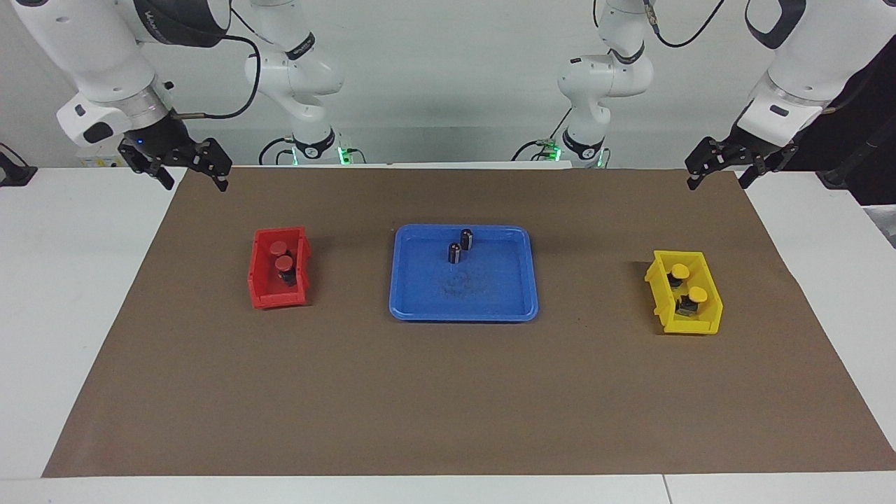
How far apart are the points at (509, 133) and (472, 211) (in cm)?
92.3
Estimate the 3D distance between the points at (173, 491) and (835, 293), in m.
1.481
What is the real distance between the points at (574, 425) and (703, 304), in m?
0.405
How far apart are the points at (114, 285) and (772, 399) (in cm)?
146.3
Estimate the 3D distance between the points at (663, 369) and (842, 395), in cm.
36.6
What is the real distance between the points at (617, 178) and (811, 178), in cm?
58.7
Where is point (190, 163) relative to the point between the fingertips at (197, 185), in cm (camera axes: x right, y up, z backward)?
3.2, 2.3, 7.1
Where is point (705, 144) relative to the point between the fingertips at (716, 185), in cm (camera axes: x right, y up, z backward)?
-6.8, 5.0, 8.2
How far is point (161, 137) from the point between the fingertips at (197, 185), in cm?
14.7
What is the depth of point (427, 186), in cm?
120.2
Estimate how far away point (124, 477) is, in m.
0.772
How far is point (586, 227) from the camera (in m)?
1.128
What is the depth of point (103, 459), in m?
0.785
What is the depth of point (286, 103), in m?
1.157
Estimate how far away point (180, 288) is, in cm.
99.5
